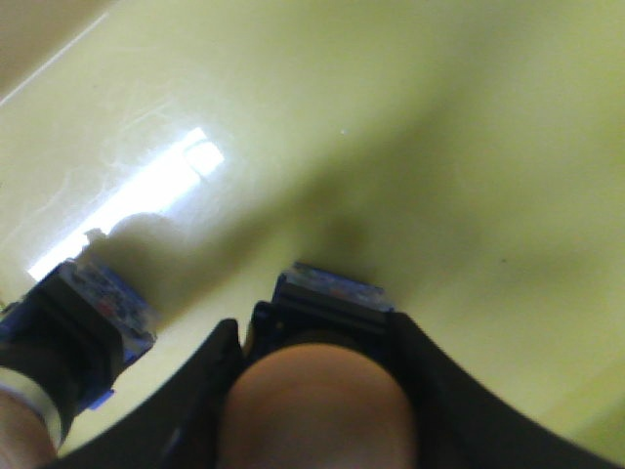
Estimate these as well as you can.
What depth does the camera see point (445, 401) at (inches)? The camera is 3.0 in from point (445, 401).
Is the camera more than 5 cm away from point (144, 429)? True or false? True.
